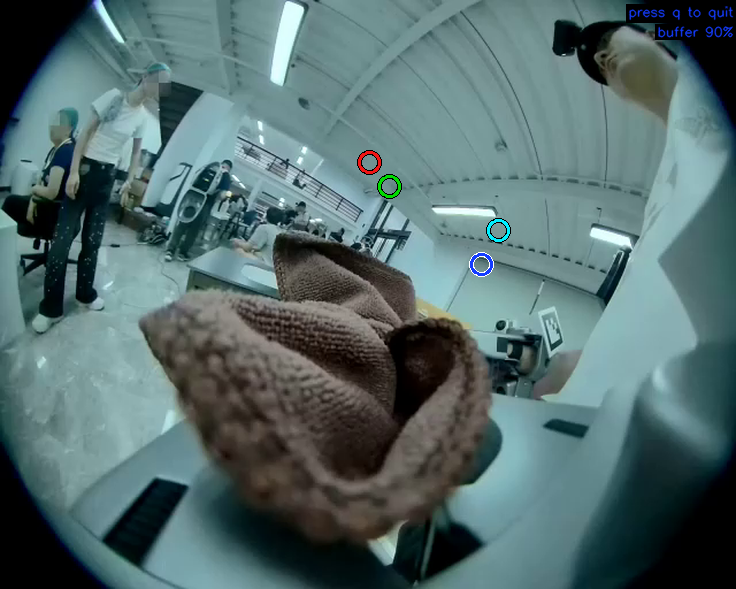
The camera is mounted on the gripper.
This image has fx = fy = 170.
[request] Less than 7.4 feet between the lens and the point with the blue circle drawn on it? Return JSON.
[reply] {"answer": false}
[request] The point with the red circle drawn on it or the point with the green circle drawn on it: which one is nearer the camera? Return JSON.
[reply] {"answer": "point with the red circle drawn on it"}
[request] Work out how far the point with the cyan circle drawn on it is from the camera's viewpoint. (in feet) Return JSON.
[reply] {"answer_ft": 9.2}
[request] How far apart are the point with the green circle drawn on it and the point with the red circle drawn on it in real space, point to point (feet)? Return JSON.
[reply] {"answer_ft": 2.3}
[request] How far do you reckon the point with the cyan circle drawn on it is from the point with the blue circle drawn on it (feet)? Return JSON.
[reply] {"answer_ft": 3.1}
